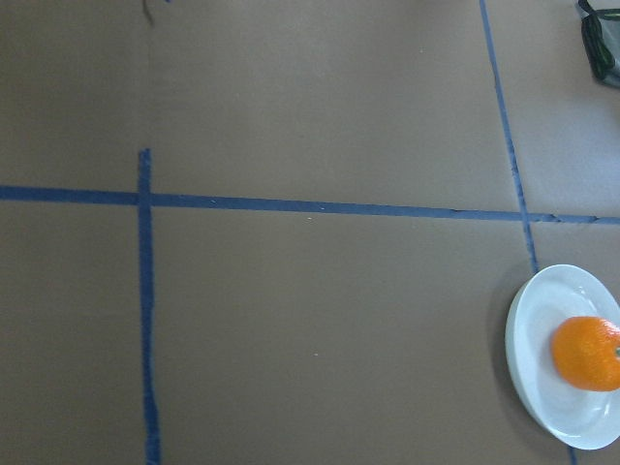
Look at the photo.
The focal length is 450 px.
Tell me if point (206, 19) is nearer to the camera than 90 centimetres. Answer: Yes
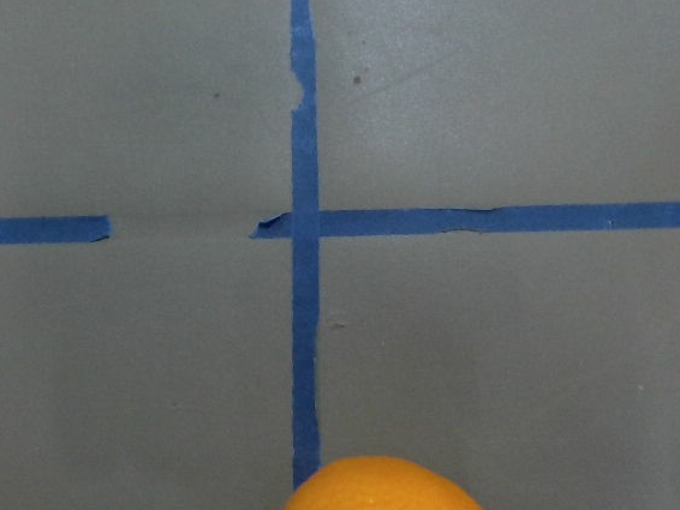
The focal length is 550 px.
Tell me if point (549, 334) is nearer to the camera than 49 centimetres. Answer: Yes
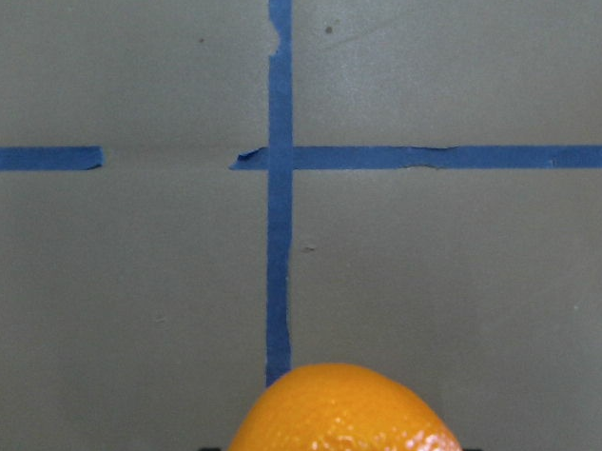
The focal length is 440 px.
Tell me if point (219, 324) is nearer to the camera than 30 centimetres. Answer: Yes
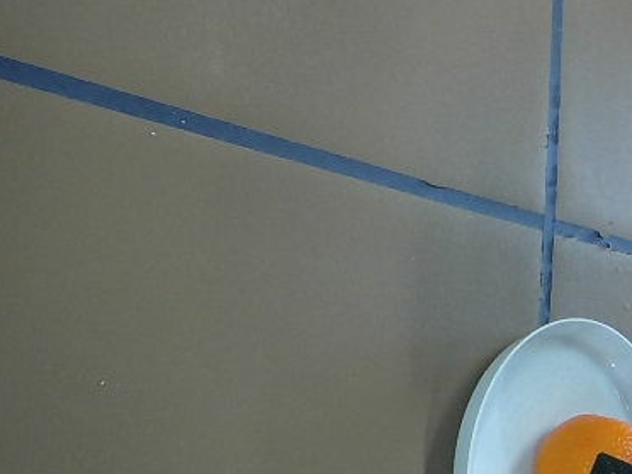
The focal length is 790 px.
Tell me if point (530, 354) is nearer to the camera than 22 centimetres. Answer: No
